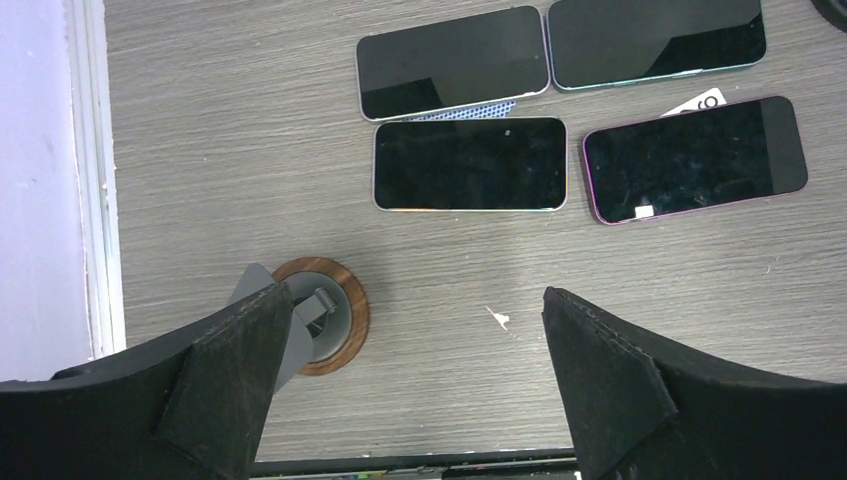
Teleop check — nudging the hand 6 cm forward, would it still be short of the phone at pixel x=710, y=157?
Yep.

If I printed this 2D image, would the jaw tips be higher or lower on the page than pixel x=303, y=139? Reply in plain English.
In the 2D image, the jaw tips appear lower than pixel x=303, y=139.

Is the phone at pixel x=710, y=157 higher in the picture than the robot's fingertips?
Yep.

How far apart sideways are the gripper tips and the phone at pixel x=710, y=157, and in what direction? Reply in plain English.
The left-right offset of the phone at pixel x=710, y=157 with respect to the end effector is 20.8 cm to the right.

